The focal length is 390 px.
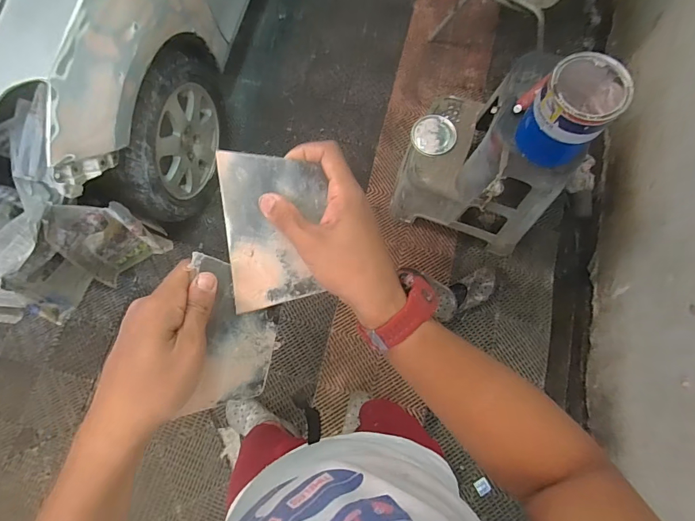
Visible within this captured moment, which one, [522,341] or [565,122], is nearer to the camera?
[565,122]

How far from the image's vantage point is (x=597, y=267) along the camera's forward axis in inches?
59.77

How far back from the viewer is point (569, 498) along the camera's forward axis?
30.1cm

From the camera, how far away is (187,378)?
301 millimetres

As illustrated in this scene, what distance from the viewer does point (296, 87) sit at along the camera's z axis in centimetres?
173.6

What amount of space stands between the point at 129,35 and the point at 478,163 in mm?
981

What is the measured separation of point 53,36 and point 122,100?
17.8cm

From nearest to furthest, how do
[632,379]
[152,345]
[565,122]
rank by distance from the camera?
1. [152,345]
2. [565,122]
3. [632,379]

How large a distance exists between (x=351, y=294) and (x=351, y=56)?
1.772 metres

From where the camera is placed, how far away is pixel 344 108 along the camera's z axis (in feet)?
5.559

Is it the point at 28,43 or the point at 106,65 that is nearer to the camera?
the point at 28,43

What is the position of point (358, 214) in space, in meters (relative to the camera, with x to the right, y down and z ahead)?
(0.009, -0.037, 0.318)

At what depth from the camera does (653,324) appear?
3.876 ft

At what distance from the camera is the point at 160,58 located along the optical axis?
3.751 feet

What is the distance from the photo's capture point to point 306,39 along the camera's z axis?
1829 mm

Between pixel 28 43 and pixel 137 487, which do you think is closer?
pixel 28 43

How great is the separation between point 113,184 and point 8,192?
0.259 metres

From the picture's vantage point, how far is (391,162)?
1.631 meters

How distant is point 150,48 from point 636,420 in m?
1.774

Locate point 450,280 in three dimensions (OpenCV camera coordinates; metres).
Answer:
(0.398, 0.077, 1.503)

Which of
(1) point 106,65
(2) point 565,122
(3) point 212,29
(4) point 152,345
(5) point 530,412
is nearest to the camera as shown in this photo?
(4) point 152,345

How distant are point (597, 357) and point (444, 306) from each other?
1.999ft

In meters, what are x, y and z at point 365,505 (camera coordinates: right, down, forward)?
(0.015, 0.212, 0.336)
